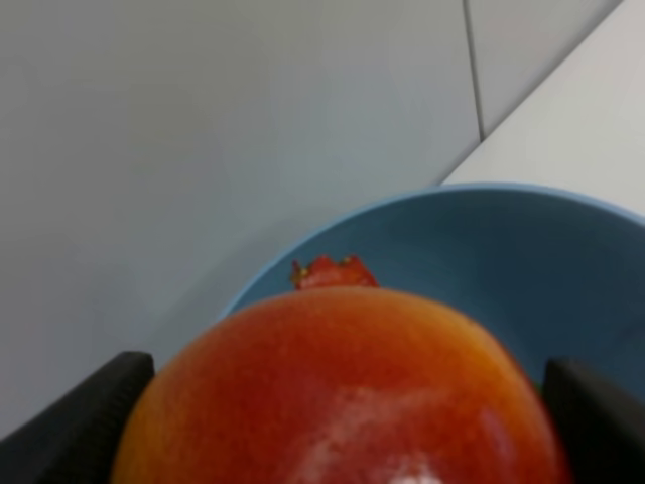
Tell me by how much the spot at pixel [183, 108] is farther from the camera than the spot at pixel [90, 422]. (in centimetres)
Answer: The spot at pixel [183, 108] sits 14.2 cm further back.
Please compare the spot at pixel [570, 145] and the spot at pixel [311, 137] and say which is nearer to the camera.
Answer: The spot at pixel [311, 137] is closer.
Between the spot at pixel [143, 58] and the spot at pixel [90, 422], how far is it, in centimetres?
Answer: Looks like 15.5 cm.
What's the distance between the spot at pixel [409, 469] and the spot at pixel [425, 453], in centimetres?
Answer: The distance is about 0.3 cm.
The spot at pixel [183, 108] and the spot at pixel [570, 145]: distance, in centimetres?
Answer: They're about 24.0 cm apart.
